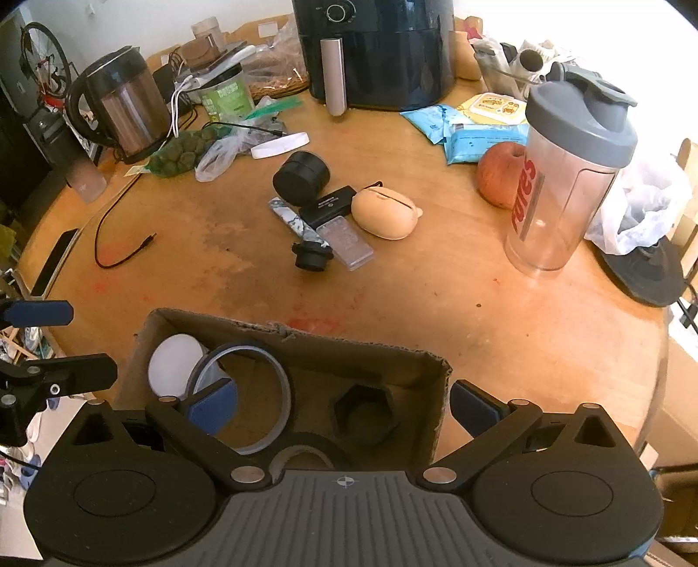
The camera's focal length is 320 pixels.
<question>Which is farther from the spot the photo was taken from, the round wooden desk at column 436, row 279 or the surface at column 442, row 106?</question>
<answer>surface at column 442, row 106</answer>
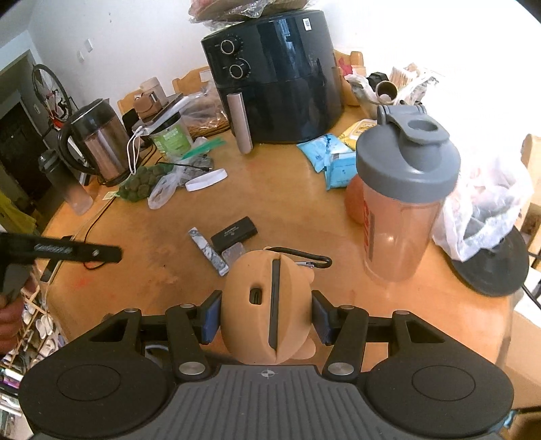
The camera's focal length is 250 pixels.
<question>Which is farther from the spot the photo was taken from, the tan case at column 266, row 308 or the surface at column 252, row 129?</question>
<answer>surface at column 252, row 129</answer>
